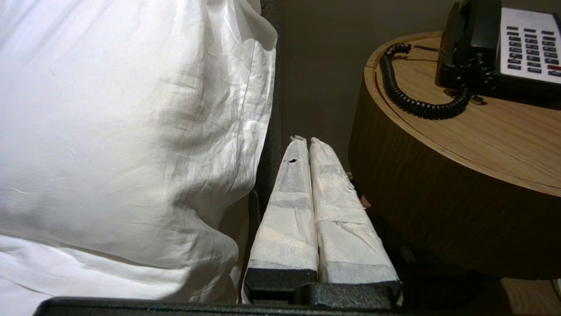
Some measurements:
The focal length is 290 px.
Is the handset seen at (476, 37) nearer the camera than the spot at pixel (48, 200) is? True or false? false
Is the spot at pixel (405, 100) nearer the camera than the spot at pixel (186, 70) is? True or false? false
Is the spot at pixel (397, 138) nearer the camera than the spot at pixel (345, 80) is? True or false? true
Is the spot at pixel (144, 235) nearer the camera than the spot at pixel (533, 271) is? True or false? true
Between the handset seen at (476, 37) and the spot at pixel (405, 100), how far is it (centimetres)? 12.7 centimetres
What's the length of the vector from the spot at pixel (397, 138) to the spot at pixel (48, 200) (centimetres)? 34.8 centimetres
